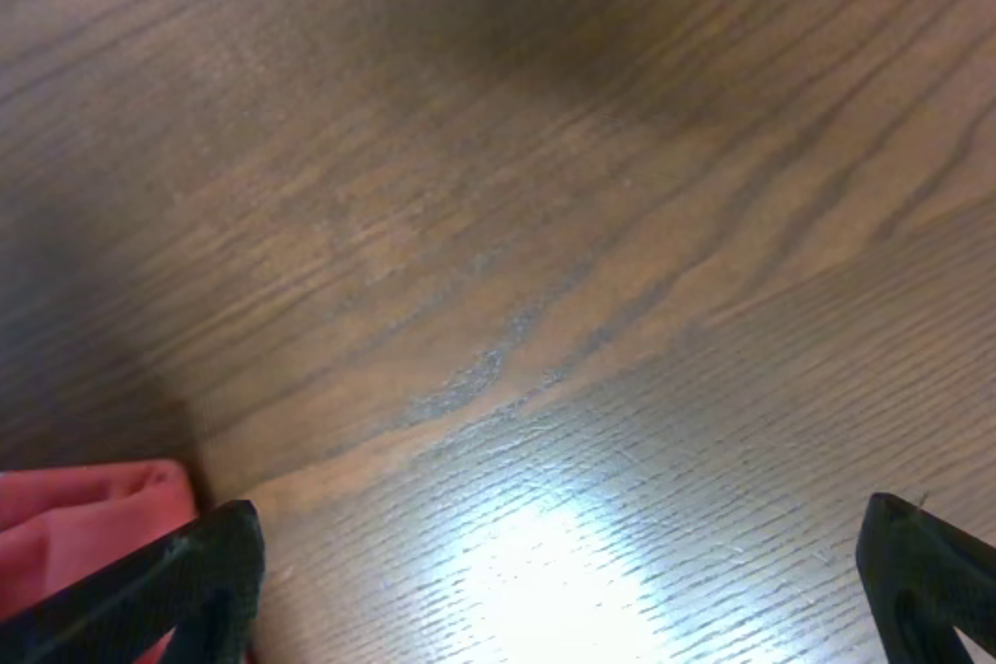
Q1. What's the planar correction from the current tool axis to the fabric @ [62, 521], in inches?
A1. 7.3 left / 3.5 down

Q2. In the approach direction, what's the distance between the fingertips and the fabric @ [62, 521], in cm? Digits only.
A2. 10.0

